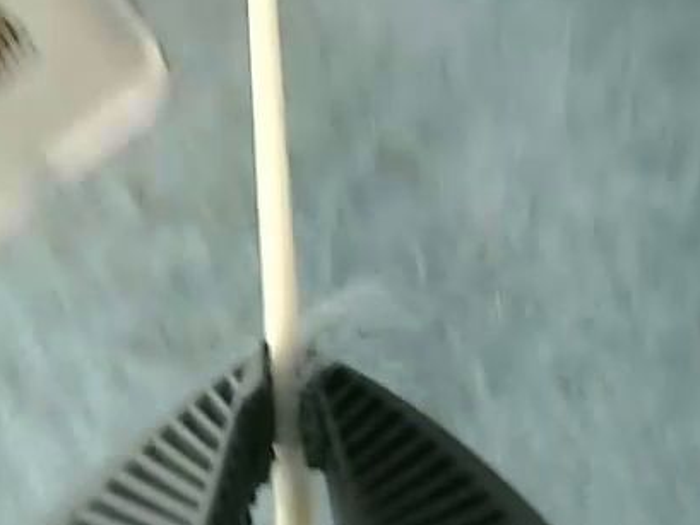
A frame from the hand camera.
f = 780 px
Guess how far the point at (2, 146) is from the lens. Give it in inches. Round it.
10 in.
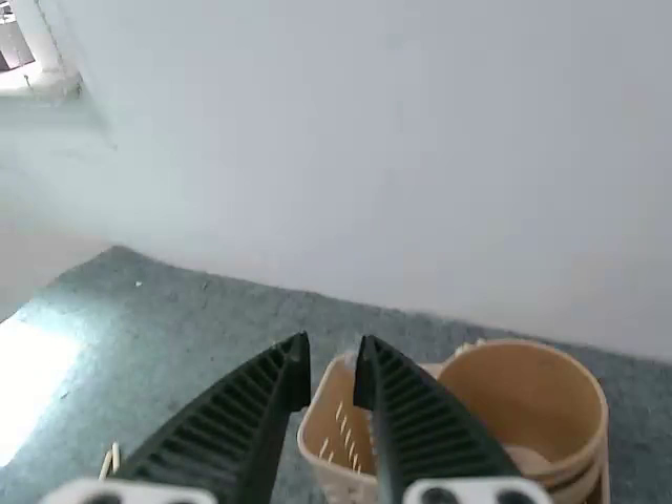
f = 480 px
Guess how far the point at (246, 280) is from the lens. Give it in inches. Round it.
24 in.
